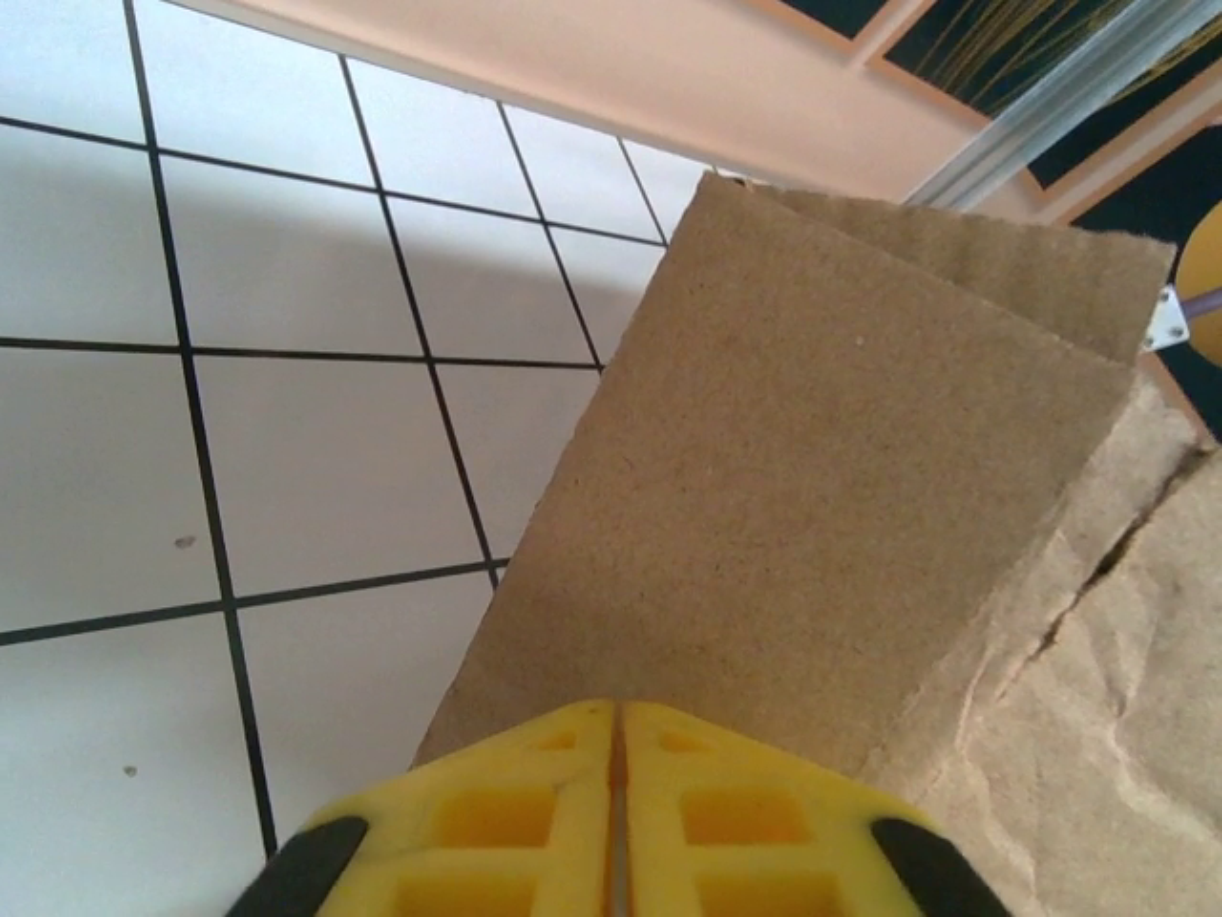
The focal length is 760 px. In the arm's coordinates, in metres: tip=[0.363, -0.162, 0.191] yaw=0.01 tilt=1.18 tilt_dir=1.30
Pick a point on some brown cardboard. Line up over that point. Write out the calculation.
Brown cardboard: pixel (820, 495)
Where the gripper would land: (261, 892)
Offset right in the picture ≈ 0.006 m
Offset up in the picture ≈ 0.021 m
Picture right, in the arm's axes = (cos(yaw), sin(yaw)) = (cos(0.01), sin(0.01)) = (1.000, 0.010)
Picture up, in the arm's axes = (-sin(yaw), cos(yaw)) = (-0.010, 1.000)
Move = offset right * picture right + offset up * picture up = 0.006 * (1.000, 0.010) + 0.021 * (-0.010, 1.000) = (0.006, 0.021) m
New position = tip + move = (0.363, -0.162) + (0.006, 0.021) = (0.369, -0.141) m
Length of the move = sqrt(0.006^2 + 0.021^2) = 0.022 m
Lined up before the move (within 0.02 m)? 0.022 >= 0.02, so no
